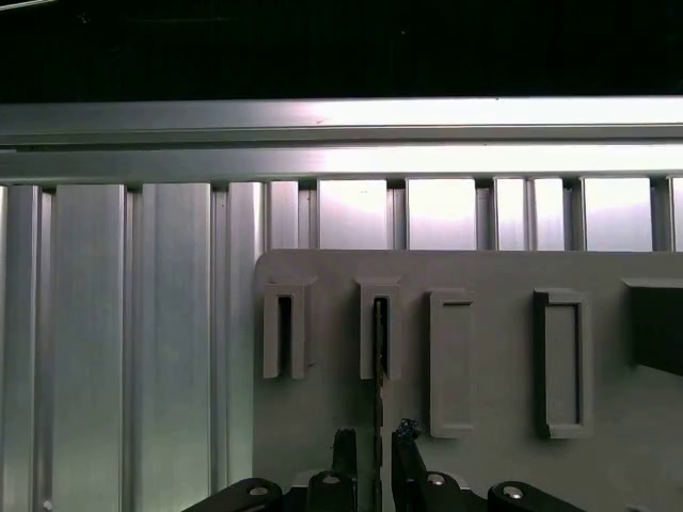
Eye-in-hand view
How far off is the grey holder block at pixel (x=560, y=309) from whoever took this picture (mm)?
171 millimetres
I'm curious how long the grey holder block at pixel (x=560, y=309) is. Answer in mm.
59 millimetres
